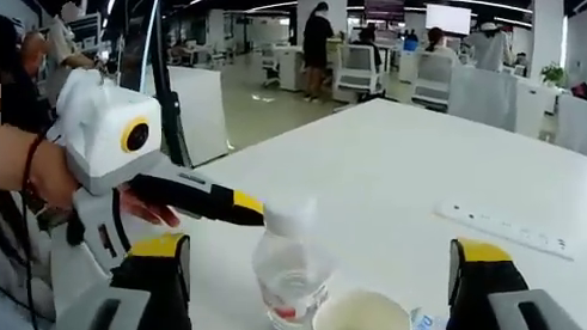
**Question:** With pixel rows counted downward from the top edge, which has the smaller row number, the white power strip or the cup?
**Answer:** the white power strip

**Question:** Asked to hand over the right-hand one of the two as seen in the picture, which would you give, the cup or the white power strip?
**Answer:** the white power strip

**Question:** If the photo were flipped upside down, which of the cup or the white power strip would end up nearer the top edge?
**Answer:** the cup

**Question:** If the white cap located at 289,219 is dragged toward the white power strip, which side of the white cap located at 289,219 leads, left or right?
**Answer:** right

